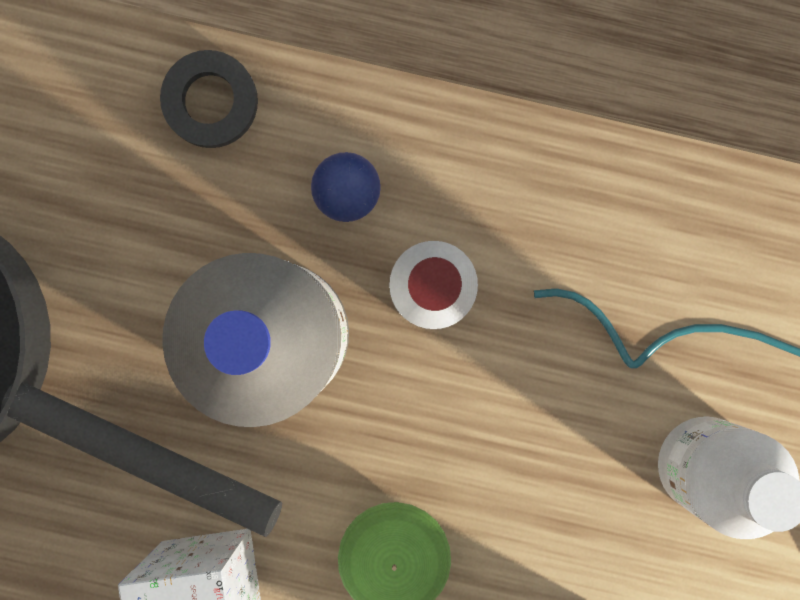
Which is nearest the camera out of point (709, 243) and point (199, 589)?
Answer: Point (199, 589).
Which is nearest the camera out of point (197, 10) and point (175, 77)?
Answer: Point (175, 77).
If I'm looking through this camera, how far away is the bottle at pixel (433, 284)?
Answer: 106.8 cm.
what depth is point (522, 481) at
Answer: 120.4 cm.
distance camera point (449, 284)
Answer: 106.8 cm.
In this picture, how far from the camera is point (423, 581)?
Answer: 114.5 cm.
How far do you reckon point (423, 581) is from the bottle at pixel (433, 284)?
Answer: 19.2 cm.
